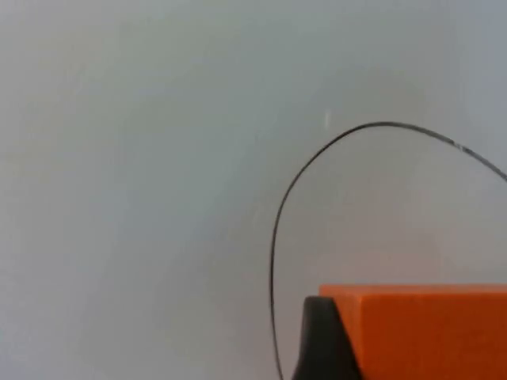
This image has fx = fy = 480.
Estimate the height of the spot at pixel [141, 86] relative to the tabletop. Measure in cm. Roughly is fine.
0 centimeters
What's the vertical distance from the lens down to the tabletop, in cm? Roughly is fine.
16 centimeters
